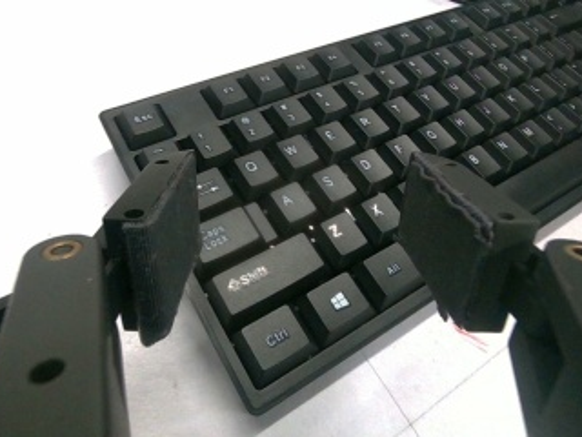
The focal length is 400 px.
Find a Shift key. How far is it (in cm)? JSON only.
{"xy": [259, 284], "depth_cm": 12.7}
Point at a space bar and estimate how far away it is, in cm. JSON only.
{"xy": [542, 182], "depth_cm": 16.8}
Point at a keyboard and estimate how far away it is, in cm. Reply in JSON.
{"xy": [508, 86], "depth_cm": 20.0}
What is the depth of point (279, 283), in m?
0.128
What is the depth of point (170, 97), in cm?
16.6
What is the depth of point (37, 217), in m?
0.149
